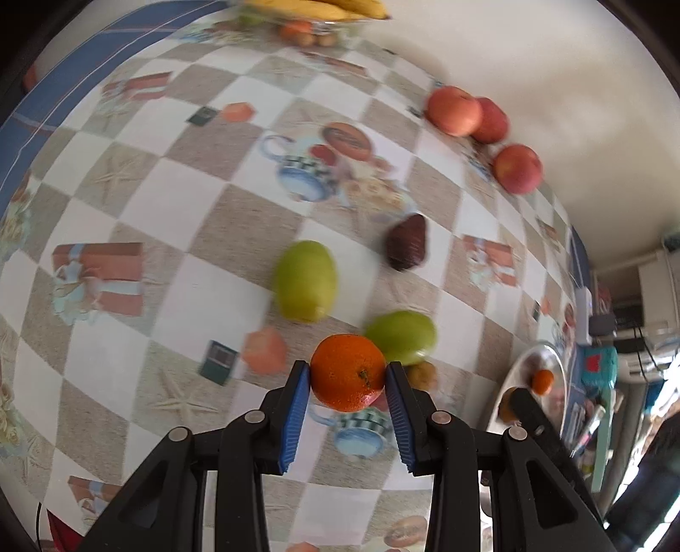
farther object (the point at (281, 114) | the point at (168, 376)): point at (281, 114)
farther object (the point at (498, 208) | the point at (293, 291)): point at (498, 208)
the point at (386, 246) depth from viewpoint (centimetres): 18.4
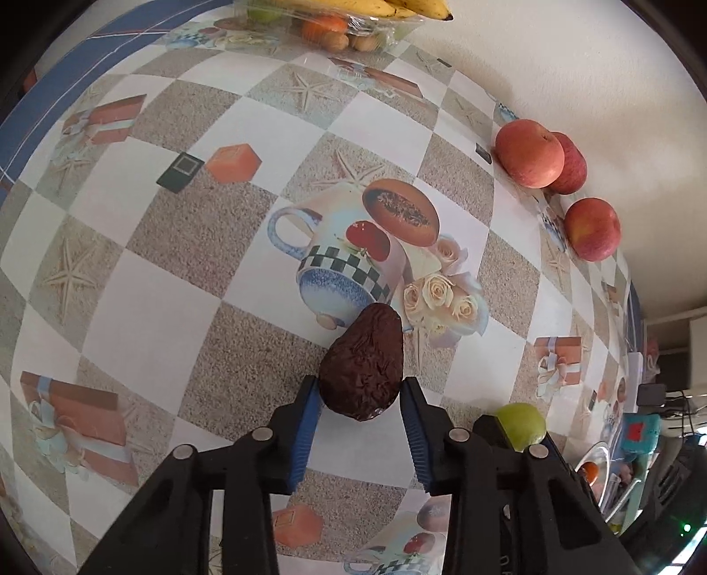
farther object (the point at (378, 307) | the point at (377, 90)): point at (377, 90)
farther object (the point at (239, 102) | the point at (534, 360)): point at (534, 360)
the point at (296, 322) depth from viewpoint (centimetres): 12.6
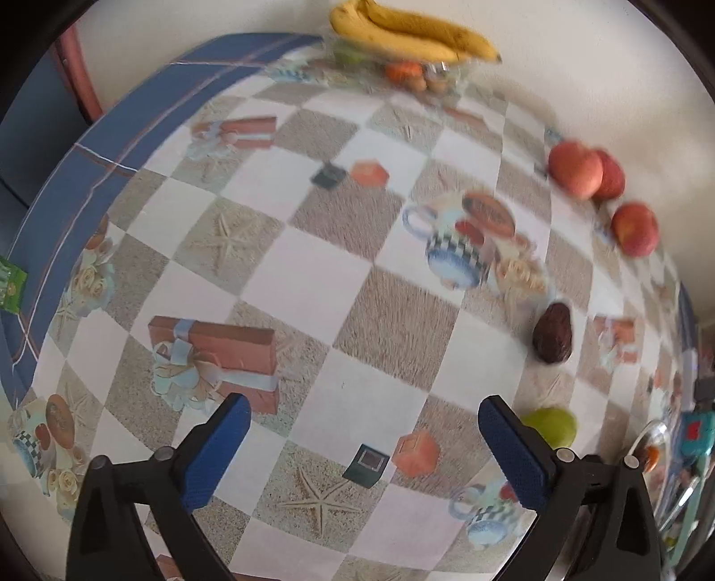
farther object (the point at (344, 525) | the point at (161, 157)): point at (161, 157)
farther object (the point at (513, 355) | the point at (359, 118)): point at (359, 118)
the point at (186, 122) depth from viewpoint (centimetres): 18.8
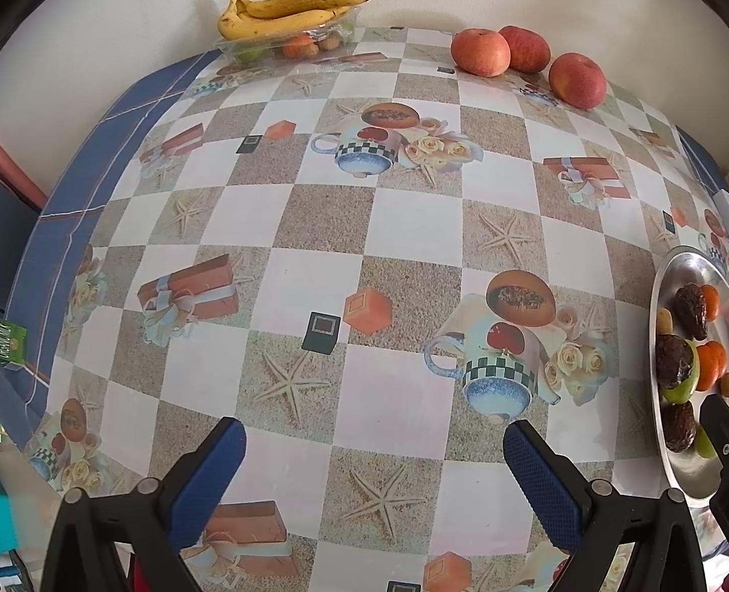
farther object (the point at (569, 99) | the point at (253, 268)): point at (569, 99)
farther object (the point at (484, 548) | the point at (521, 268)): point at (521, 268)
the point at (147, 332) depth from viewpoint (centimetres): 19.4
